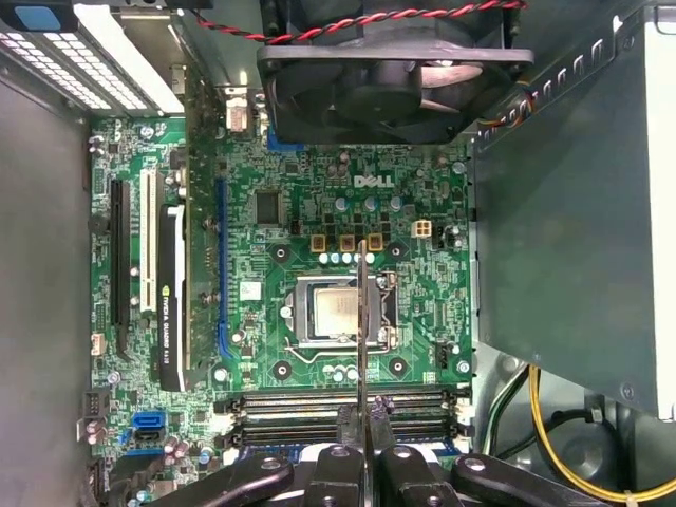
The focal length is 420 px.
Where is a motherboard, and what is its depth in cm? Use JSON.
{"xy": [228, 229], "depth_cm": 27.1}
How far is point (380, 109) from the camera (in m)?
0.181
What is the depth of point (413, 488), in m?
0.086
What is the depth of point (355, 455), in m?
0.104
